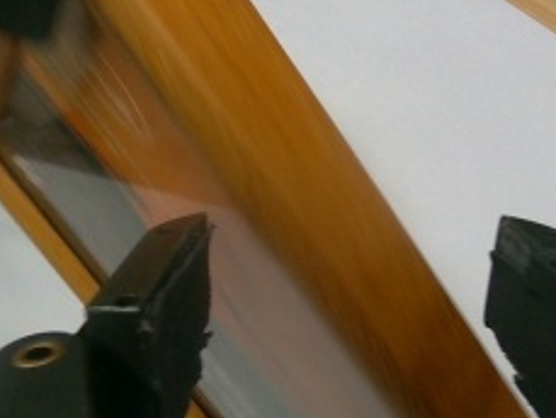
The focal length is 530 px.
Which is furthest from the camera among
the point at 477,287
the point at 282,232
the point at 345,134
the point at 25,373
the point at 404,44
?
the point at 404,44

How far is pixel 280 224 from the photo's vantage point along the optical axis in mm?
83

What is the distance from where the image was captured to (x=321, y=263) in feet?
0.28

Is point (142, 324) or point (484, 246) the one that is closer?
point (142, 324)

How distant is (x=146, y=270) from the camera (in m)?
0.08

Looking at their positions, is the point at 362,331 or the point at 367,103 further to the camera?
the point at 367,103

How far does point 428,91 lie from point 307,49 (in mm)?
93

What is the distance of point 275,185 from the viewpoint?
83 millimetres

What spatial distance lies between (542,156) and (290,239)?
0.28 meters

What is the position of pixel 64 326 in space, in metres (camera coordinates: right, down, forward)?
(-0.097, 0.054, 0.241)

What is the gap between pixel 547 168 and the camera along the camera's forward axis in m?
0.30

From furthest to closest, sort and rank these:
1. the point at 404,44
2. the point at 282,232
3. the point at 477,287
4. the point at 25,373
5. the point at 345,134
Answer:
the point at 404,44 → the point at 345,134 → the point at 477,287 → the point at 282,232 → the point at 25,373

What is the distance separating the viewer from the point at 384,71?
0.37 meters

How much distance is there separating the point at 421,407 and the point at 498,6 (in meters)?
0.42

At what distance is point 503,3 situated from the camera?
1.418 feet

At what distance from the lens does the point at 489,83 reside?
358mm

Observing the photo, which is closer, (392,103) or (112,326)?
(112,326)

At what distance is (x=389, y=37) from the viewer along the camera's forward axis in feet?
1.30

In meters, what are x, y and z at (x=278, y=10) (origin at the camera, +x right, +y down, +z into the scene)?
(0.000, -0.154, 0.418)

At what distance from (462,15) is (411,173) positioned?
0.19 meters

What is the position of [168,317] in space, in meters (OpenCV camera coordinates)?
(-0.015, 0.015, 0.072)

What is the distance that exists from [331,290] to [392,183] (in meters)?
0.22

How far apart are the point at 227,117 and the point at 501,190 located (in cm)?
25.0
